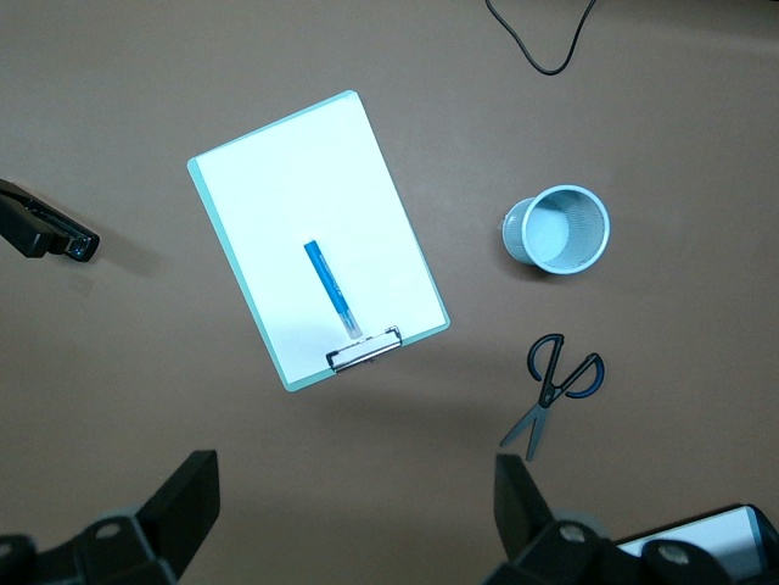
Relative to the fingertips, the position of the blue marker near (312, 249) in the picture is higher.
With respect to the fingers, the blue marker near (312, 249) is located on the left.
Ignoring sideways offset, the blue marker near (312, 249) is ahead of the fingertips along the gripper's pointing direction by 41 centimeters.
